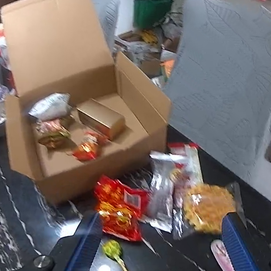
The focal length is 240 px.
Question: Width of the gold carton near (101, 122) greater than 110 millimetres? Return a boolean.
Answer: False

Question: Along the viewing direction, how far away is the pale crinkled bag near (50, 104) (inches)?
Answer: ~16.7 inches

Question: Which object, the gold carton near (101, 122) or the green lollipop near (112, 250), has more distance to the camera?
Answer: The gold carton

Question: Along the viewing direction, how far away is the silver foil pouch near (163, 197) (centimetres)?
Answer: ~35.8 centimetres

